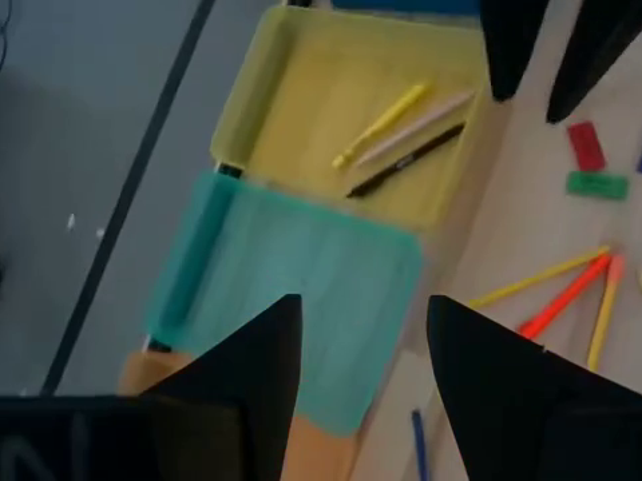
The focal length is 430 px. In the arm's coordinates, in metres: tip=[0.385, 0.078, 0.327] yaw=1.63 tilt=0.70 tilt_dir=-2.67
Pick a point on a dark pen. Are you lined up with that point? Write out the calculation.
Dark pen: pixel (407, 161)
Spot straight below the gripper: (457, 355)
Offset right in the image ≈ -0.032 m
Offset up in the image ≈ 0.197 m
Image right, in the arm's axes = (cos(yaw), sin(yaw)) = (cos(1.63), sin(1.63)) = (-0.059, 0.998)
Image up, in the arm's axes = (-sin(yaw), cos(yaw)) = (-0.998, -0.059)
Move = offset right × image right + offset up × image up = -0.032 × (-0.059, 0.998) + 0.197 × (-0.998, -0.059) = (-0.195, -0.044) m
Target = tip + move = (0.385, 0.078) + (-0.195, -0.044) = (0.190, 0.034) m
Length of the move = √((-0.195)² + (-0.044)²) = 0.200 m
Lined up (within 0.02 m)? 0.200 ≥ 0.02, so no
